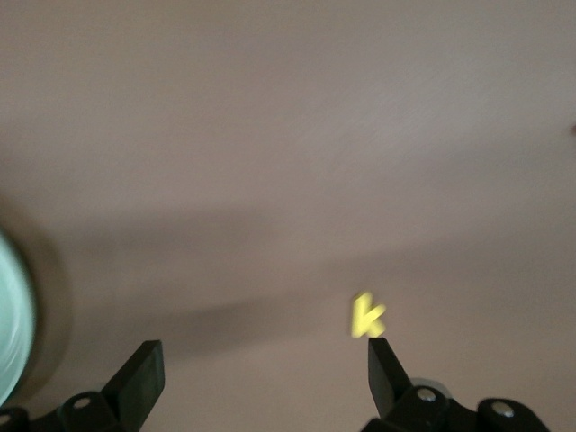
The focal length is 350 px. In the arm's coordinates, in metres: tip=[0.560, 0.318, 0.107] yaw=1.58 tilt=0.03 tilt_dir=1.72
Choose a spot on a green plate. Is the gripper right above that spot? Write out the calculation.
Green plate: at (16, 299)
Going straight down, the gripper lands at: (270, 277)
Gap right in the picture ~ -0.192 m
Gap up in the picture ~ -0.011 m
Picture right, in the arm's axes = (cos(yaw), sin(yaw)) = (cos(1.58), sin(1.58)) = (-0.009, 1.000)
Picture up, in the arm's axes = (-sin(yaw), cos(yaw)) = (-1.000, -0.009)
Move = gap right * picture right + gap up * picture up = -0.192 * (-0.009, 1.000) + (-0.011) * (-1.000, -0.009) = (0.013, -0.192) m
New position = tip + move = (0.560, 0.318) + (0.013, -0.192) = (0.573, 0.126) m
Distance to move = sqrt(0.013**2 + (-0.192)**2) = 0.192 m
Lined up (within 0.02 m)? 0.192 >= 0.02, so no
